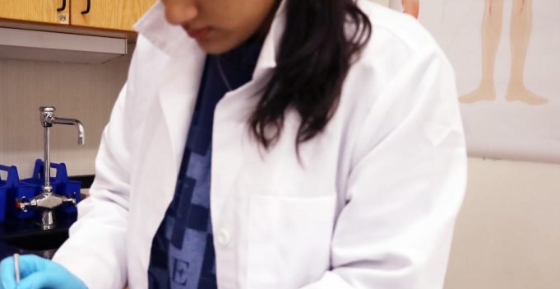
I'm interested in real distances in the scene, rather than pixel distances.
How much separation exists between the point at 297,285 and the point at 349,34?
13.2 inches

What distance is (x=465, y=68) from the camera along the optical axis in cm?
172

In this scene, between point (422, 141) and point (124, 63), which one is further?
point (124, 63)

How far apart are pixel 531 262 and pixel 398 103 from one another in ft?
3.68

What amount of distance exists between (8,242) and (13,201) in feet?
0.82

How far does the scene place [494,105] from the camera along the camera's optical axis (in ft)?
5.51

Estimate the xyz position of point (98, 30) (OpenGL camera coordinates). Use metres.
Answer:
(-0.64, 0.40, -1.95)

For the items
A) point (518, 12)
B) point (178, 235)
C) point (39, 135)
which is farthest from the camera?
point (39, 135)

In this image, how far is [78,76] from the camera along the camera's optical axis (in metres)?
2.23

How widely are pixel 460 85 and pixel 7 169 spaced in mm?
1510

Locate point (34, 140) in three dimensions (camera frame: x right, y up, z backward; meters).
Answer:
(-0.95, 0.01, -2.12)

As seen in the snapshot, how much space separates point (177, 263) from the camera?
0.85 meters

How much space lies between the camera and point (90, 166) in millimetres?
2330

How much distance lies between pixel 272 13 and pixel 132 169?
0.35 meters

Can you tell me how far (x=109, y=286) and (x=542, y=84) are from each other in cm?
121

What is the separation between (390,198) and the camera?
28.0 inches

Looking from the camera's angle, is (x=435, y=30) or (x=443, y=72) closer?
(x=443, y=72)

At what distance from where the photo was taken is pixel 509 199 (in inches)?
66.2

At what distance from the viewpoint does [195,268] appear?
2.75 feet

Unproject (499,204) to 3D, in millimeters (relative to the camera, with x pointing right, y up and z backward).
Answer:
(594, -163, -1699)

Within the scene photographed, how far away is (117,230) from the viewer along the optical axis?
1.00 meters

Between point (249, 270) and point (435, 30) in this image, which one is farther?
point (435, 30)

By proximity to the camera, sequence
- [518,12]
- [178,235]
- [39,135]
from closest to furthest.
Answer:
[178,235]
[518,12]
[39,135]
